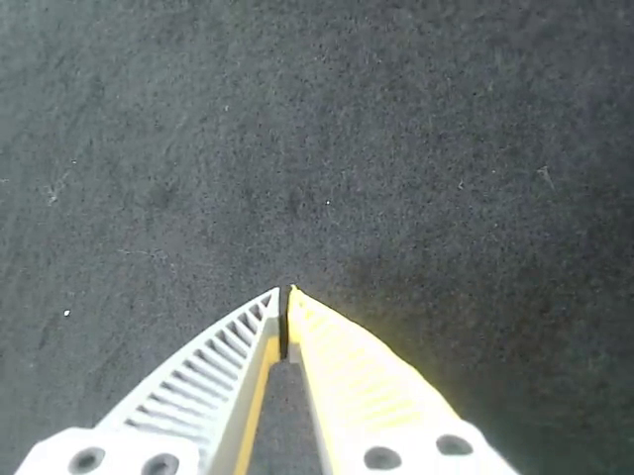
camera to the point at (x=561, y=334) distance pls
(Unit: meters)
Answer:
Roughly 0.126 m from the viewpoint.
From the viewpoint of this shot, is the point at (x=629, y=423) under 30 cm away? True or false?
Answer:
True.
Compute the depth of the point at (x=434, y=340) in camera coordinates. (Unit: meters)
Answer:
Maybe 0.136 m.
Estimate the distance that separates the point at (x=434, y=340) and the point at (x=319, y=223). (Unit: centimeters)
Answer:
The distance is about 5.2 cm.
